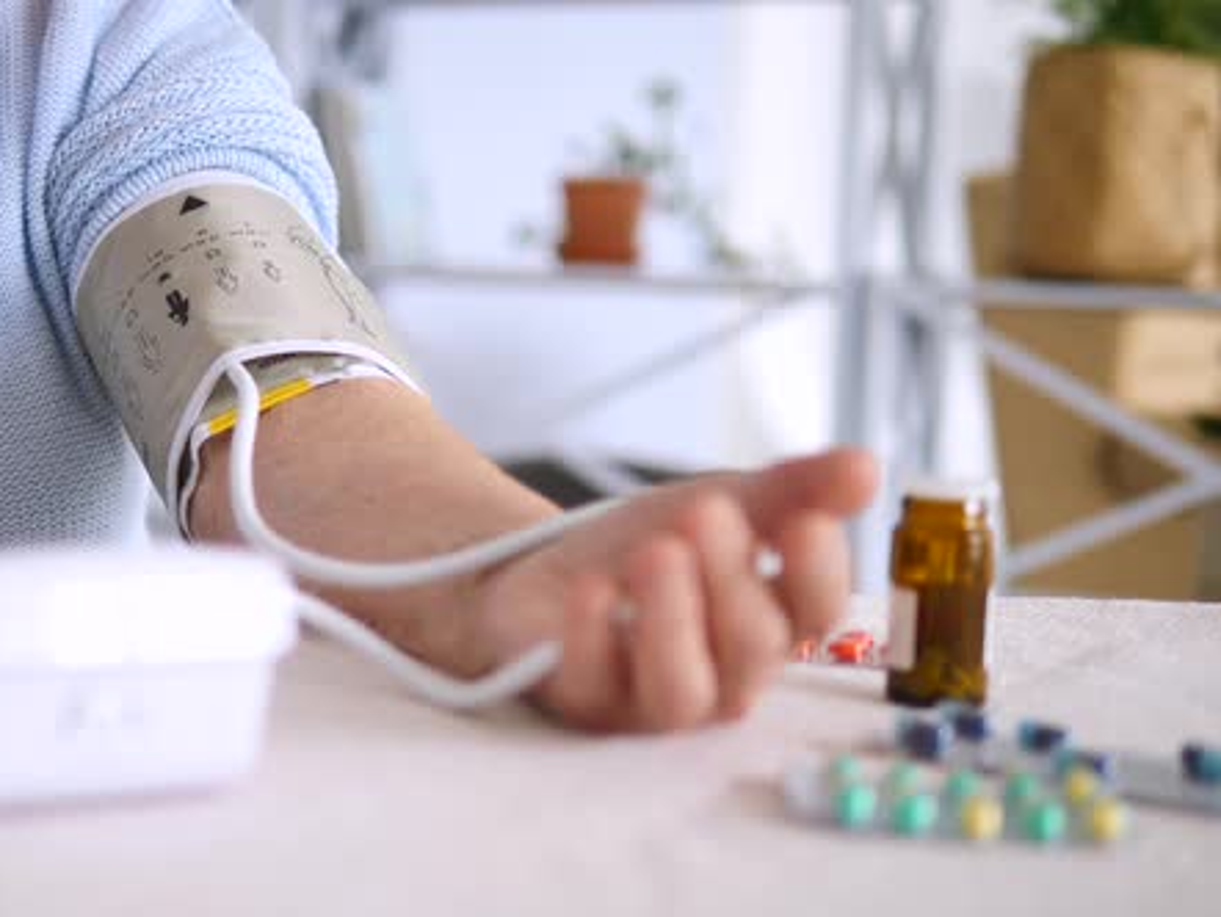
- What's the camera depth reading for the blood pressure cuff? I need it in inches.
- 44.5 in
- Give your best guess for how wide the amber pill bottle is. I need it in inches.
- 1.3 in
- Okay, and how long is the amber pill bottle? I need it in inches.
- 3.0 in
